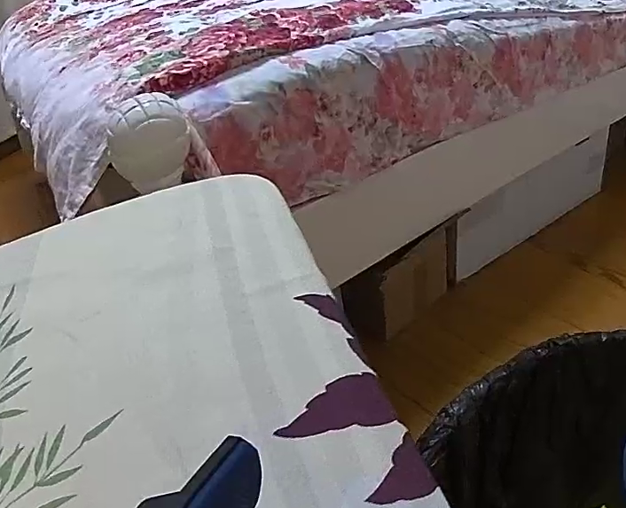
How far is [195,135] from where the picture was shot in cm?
60.1

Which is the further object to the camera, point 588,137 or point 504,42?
point 588,137

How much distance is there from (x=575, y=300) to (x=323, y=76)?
0.79 m

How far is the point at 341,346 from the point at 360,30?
0.65 m

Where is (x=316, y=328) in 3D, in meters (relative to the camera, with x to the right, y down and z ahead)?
(0.001, 0.034, 0.248)

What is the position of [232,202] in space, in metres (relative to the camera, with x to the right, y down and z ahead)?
(-0.053, -0.033, 0.352)

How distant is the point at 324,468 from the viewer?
0.608ft

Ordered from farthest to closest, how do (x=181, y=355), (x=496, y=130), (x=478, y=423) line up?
1. (x=496, y=130)
2. (x=478, y=423)
3. (x=181, y=355)

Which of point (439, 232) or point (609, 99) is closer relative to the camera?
point (439, 232)

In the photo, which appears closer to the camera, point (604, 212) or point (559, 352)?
point (559, 352)

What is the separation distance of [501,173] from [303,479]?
98.2 cm

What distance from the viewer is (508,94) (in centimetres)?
94.4

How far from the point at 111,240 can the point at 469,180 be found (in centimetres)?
79.7

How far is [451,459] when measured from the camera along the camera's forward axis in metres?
0.26

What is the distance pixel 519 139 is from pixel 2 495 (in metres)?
1.07

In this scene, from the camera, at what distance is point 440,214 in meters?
0.98

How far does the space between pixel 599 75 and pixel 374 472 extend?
1.26 metres

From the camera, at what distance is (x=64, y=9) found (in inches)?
63.41

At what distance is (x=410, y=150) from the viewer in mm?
853

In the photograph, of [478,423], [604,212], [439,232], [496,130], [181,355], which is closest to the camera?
[181,355]

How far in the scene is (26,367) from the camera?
249 millimetres

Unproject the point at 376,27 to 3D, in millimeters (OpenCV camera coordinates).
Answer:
(83, -345, 776)

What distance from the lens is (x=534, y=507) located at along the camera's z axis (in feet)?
0.99
